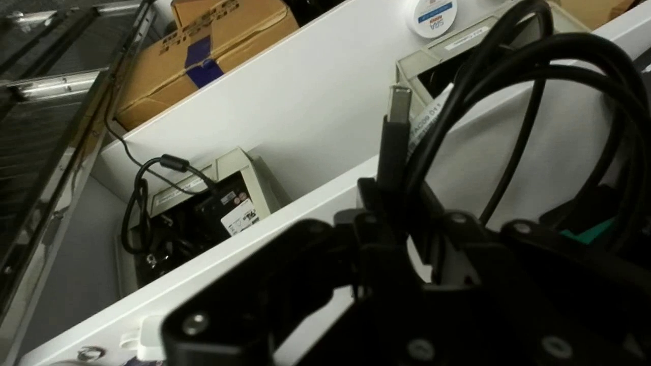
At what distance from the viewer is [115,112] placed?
59.3 centimetres

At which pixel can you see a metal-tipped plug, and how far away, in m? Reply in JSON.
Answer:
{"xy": [394, 137], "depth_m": 0.152}

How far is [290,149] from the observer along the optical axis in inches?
22.90

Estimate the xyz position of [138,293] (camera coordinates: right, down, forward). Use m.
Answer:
(-0.137, 0.079, 0.271)

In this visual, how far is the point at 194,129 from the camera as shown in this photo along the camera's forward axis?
0.525 meters

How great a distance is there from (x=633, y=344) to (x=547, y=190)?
0.839 ft

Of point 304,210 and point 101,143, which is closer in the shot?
point 304,210

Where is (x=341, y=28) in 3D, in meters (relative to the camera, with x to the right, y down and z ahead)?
(0.019, -0.209, 0.500)

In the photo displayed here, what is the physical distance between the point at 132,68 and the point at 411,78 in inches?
22.51

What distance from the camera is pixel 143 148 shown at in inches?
20.57

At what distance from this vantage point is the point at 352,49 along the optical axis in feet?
1.701

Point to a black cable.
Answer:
[460,103]

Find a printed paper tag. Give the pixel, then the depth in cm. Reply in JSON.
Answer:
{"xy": [424, 119], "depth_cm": 15.8}

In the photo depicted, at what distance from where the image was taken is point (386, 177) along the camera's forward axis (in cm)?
15.5

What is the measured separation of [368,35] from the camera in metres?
0.512

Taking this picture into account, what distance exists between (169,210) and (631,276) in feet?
1.606

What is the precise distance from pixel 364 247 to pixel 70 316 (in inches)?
15.80

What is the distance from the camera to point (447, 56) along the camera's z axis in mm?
470

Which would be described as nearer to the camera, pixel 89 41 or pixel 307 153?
pixel 307 153

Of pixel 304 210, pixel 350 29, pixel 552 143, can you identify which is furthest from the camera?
pixel 350 29
